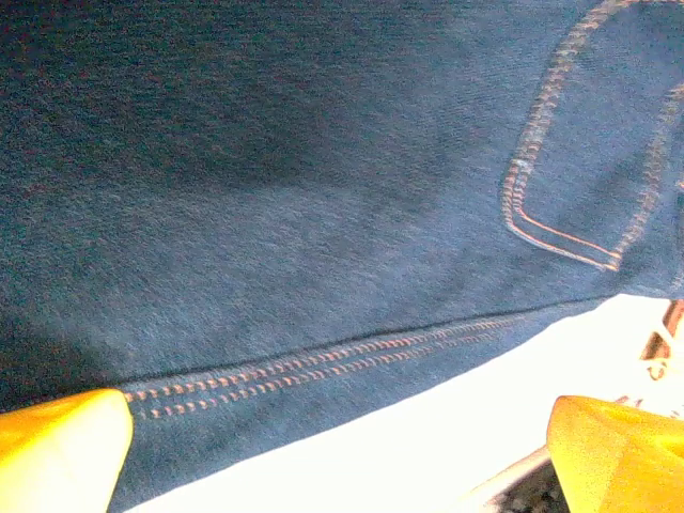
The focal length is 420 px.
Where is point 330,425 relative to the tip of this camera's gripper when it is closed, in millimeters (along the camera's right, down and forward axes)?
(-2, 26, 58)

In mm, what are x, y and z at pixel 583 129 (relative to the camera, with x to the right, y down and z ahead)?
(111, -58, 186)

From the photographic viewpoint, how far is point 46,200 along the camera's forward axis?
0.267 ft

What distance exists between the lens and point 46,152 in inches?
3.09

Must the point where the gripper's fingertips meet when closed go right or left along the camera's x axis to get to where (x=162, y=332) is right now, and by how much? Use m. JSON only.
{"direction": "left", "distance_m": 0.044}

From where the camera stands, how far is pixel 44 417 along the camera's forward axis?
0.076 metres

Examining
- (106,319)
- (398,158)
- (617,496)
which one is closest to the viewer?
(617,496)

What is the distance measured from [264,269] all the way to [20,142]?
6.0cm

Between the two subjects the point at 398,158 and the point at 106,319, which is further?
the point at 398,158

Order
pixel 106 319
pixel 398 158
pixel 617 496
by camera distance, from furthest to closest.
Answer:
1. pixel 398 158
2. pixel 106 319
3. pixel 617 496

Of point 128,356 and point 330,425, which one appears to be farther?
point 330,425

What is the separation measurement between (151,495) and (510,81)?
0.579 feet

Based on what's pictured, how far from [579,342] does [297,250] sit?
0.291 meters

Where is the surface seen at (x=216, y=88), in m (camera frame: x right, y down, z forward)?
(-0.026, -0.038, 0.093)

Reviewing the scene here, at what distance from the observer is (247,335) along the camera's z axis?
0.120m

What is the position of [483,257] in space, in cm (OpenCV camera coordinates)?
(6.2, -0.1, 17.5)

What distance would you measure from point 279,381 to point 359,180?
0.066m

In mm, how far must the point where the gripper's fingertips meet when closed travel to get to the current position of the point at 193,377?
43

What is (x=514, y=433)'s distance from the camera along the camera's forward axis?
304 millimetres

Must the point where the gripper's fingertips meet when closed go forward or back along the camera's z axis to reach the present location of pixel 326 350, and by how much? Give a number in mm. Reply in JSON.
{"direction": "forward", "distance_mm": 47}

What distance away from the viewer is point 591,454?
0.260 ft

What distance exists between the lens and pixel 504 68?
146 millimetres

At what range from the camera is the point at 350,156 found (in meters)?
0.119

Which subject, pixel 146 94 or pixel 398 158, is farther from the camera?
pixel 398 158

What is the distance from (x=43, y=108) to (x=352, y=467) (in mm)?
173

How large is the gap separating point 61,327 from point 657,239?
0.304 metres

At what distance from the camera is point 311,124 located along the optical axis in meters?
0.109
